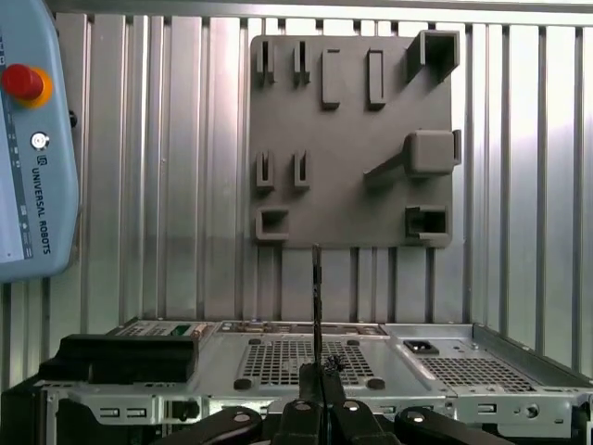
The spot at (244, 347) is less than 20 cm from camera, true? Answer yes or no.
No

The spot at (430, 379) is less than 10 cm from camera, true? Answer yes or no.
No

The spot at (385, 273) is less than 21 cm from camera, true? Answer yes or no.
No

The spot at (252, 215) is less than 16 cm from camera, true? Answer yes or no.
No

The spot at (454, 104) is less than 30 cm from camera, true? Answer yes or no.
No

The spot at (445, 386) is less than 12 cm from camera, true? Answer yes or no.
No

